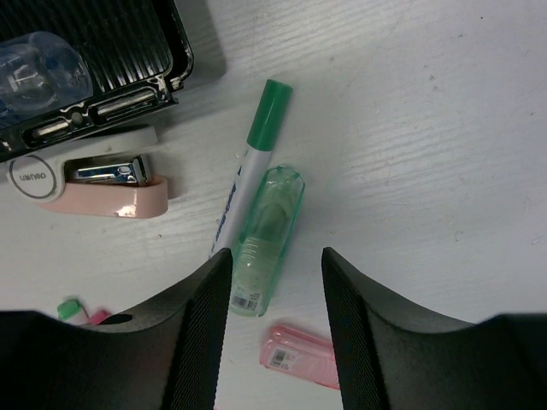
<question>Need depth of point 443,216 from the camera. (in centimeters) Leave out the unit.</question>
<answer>16.8</answer>
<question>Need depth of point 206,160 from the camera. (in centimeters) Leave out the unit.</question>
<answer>16.7</answer>
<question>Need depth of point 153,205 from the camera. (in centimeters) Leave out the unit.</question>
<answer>15.6</answer>
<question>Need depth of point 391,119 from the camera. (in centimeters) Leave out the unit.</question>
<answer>15.3</answer>
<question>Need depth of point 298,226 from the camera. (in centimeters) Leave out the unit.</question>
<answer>17.6</answer>
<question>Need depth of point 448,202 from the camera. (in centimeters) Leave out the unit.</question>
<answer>16.5</answer>
